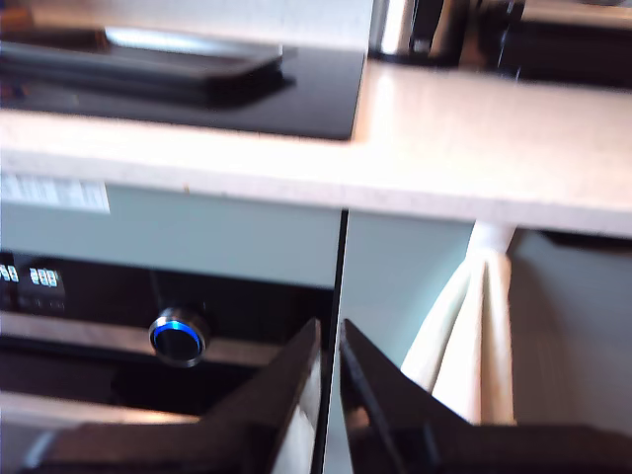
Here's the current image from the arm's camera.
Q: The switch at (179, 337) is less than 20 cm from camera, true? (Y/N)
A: N
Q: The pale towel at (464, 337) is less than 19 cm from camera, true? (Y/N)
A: N
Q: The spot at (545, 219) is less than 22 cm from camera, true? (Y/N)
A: N
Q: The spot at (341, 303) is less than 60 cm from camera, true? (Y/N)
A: Y
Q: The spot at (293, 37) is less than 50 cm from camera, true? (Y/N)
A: N
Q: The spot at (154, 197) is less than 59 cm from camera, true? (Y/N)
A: Y
